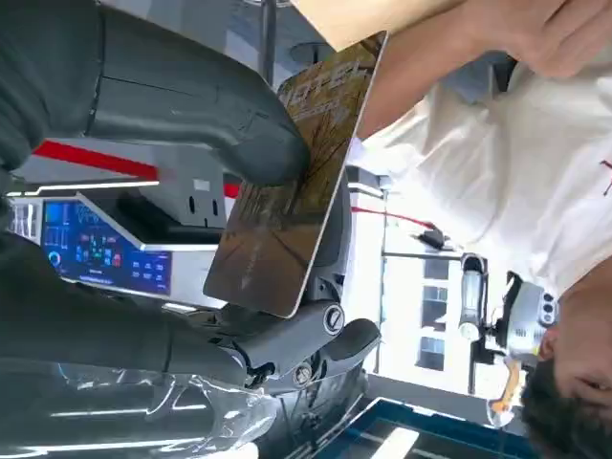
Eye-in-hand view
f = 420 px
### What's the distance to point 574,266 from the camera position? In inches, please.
23.6

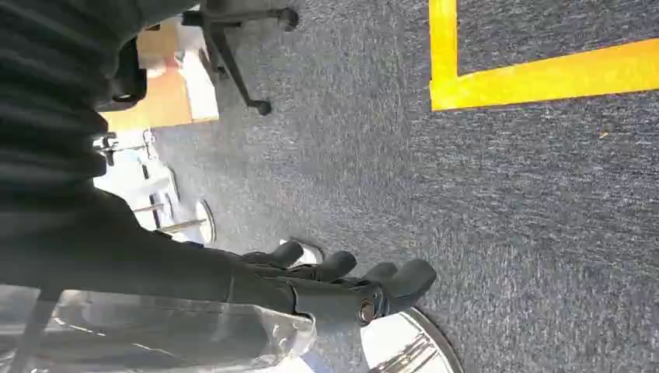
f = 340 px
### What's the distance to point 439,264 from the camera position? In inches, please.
31.3

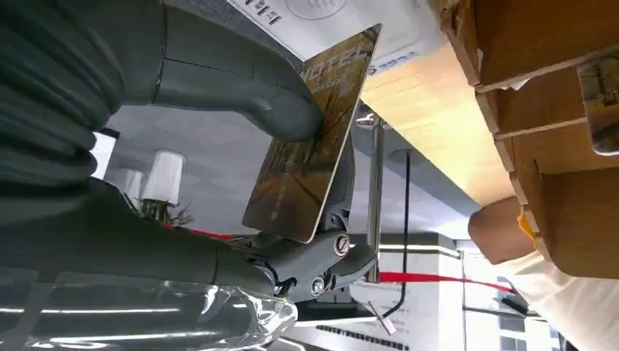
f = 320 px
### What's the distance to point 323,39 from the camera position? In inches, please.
7.0

